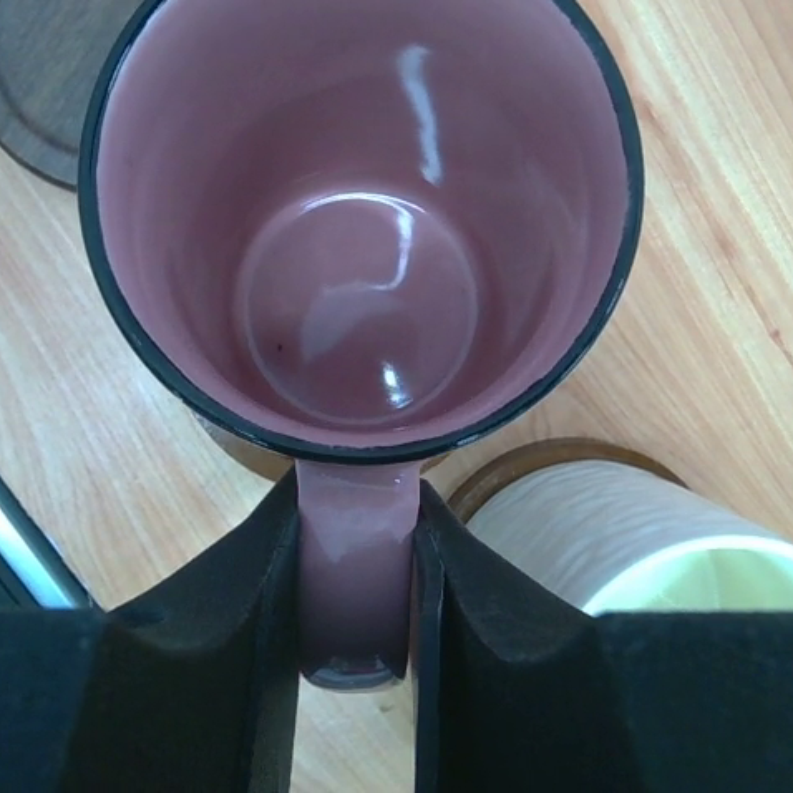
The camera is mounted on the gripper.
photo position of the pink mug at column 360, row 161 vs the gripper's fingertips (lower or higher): higher
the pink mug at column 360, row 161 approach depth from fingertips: 4.6 centimeters
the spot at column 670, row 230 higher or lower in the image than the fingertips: higher
